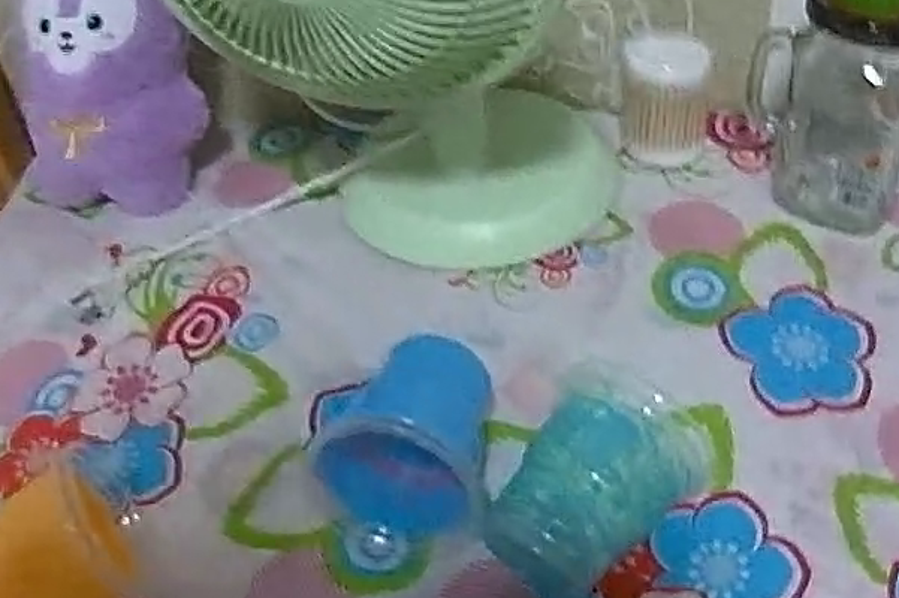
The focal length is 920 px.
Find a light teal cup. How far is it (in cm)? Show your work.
Position in the image: (587, 486)
Edge pixels: (535, 433), (642, 540)
Size in pixels = sqrt((642 - 535)**2 + (540 - 433)**2) = 151 px
Physical size ~ 6.1 cm
Distance from the camera = focal length * physical size / size in pixels = 920 * 6.1 / 151 = 37.2 cm
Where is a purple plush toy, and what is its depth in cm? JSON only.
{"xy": [108, 75], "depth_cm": 52.7}
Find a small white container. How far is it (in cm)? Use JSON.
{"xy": [669, 97], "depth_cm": 52.7}
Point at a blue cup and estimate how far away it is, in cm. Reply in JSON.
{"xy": [407, 434], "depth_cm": 35.8}
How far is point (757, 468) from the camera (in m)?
0.41
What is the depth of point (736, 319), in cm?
47.6
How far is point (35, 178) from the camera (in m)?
0.65
